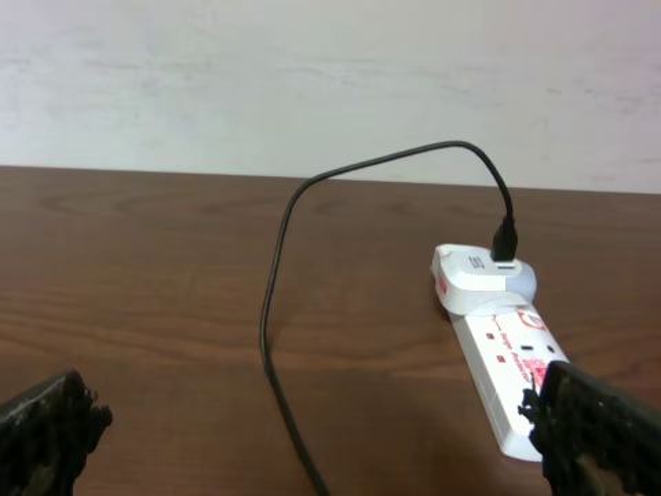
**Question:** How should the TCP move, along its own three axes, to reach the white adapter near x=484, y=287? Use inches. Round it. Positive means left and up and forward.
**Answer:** [-5, -4, 8]

